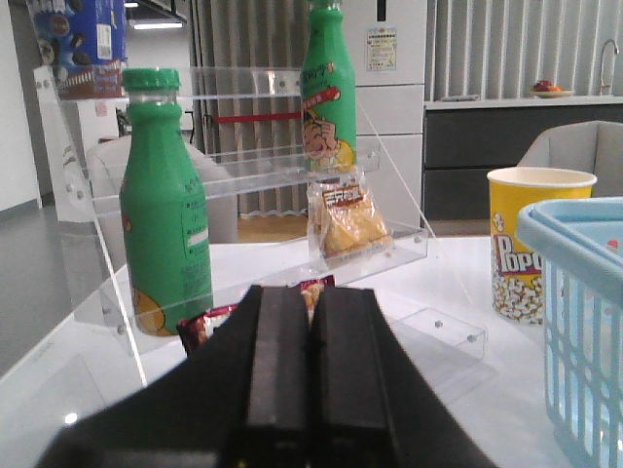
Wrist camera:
Q1. Give me the range from the camera to the spot at (x=92, y=435). I need it in meters. Just the number.
A1. 0.063

Q2. Does the spot at (x=397, y=40) or the spot at (x=91, y=358) sit farther from the camera?
A2. spot at (x=397, y=40)

Q3. Relative to the camera, is the spot at (x=357, y=429) nearer than the spot at (x=281, y=321)?
A3. yes

Q4. Tell me the distance between the spot at (x=217, y=449) and the spot at (x=281, y=321). I need it in meters. Just the number.
A4. 0.039

